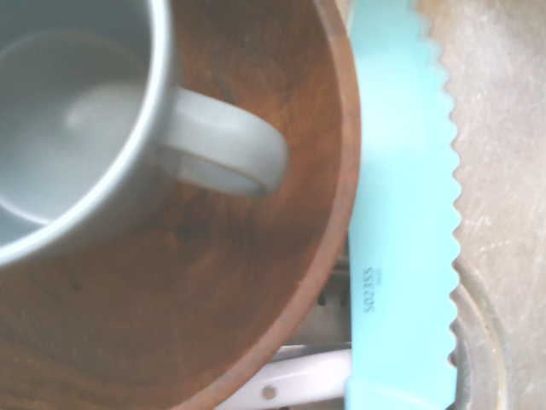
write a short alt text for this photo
a mug sits in a round bowl beside a teal serrated knife.
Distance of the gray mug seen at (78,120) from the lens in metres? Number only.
0.165
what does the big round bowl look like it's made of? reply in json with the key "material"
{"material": "wood"}
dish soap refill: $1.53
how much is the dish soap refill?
it's $1.53
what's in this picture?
it's a close-up of a grey mug in a brown wooden bowl, with a light blue serrated blade and a white handle next to it.
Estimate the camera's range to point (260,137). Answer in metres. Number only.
0.110
